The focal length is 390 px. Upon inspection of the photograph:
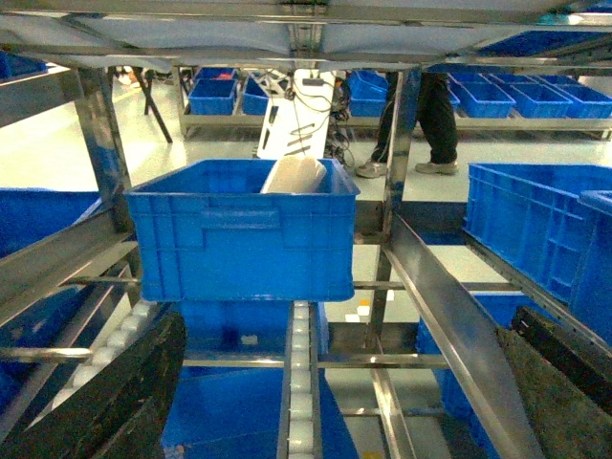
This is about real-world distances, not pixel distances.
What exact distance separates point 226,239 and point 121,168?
0.502 metres

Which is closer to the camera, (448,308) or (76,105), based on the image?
(448,308)

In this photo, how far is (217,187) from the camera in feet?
3.021

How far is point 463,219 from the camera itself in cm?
95.1

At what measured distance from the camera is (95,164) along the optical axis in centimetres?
89.4

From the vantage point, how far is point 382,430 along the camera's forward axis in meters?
0.907

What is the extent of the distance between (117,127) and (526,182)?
33.44 inches

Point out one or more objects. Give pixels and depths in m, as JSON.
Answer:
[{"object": "blue crate", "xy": [241, 229], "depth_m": 0.530}, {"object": "white-roller rail", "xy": [300, 382], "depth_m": 0.433}]

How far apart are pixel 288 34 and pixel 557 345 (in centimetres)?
46.1

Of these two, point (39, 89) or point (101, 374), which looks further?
point (39, 89)

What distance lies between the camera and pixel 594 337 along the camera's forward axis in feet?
1.645

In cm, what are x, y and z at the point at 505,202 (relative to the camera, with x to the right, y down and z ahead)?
(37.1, -7.3, 75.0)

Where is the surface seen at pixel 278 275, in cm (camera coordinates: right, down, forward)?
(-5.1, 5.2, 55.6)

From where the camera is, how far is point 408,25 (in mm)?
394

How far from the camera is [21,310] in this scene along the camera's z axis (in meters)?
0.553

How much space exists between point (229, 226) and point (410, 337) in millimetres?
844

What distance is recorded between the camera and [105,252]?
77.6 cm

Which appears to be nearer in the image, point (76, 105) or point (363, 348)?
point (76, 105)
